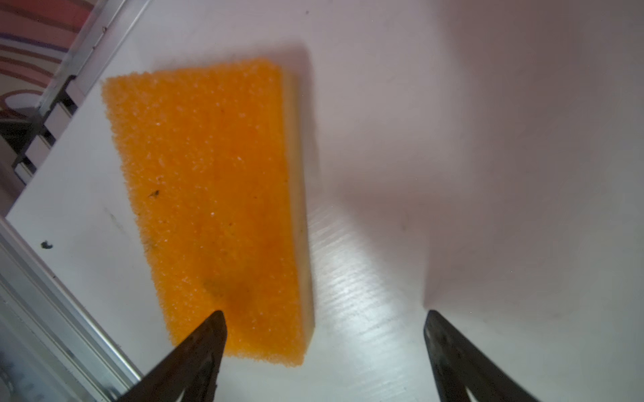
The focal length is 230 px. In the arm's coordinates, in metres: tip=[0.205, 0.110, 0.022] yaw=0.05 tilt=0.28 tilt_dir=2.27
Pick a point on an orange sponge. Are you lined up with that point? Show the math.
Orange sponge: pixel (204, 126)
Going straight down, the gripper lands at: (328, 298)
Error right in the picture ~ -0.040 m
Error up in the picture ~ 0.075 m
Picture right, in the arm's axes = (cos(yaw), sin(yaw)) = (cos(0.05), sin(0.05)) = (0.999, 0.050)
Picture up, in the arm's axes = (-sin(yaw), cos(yaw)) = (-0.050, 0.999)
Move = error right * picture right + error up * picture up = -0.040 * (0.999, 0.050) + 0.075 * (-0.050, 0.999) = (-0.044, 0.073) m
Goal = tip + move = (0.205, 0.110) + (-0.044, 0.073) = (0.161, 0.183) m
Distance to move = sqrt((-0.044)**2 + 0.073**2) = 0.085 m
Lined up (within 0.02 m)? 0.085 >= 0.02, so no
